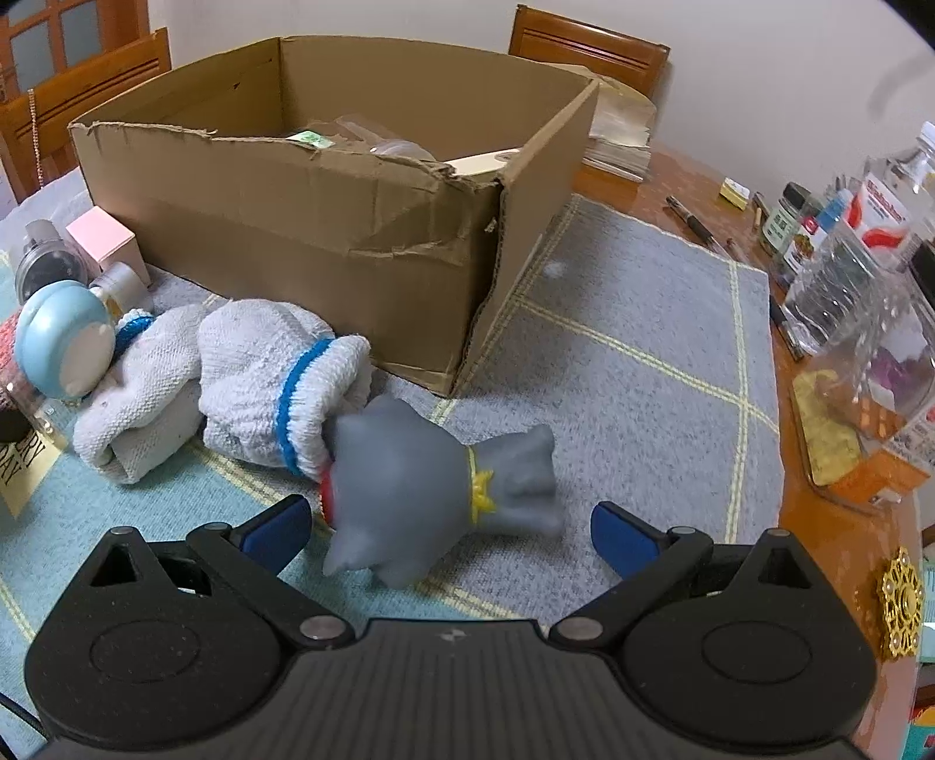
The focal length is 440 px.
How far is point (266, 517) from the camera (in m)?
0.108
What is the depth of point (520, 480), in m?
0.126
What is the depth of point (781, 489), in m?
0.181
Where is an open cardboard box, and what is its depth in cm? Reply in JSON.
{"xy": [326, 223], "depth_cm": 13.5}
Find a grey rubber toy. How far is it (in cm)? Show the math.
Pixel: (426, 490)
Edges: (322, 493), (556, 491)
Apparent span = sqrt((556 - 322)^2 + (493 - 491)^2) = 234 px
Physical span ≈ 7.1 cm
Depth = focal length * physical span / apparent span = 440 * 7.1 / 234 = 13.4 cm
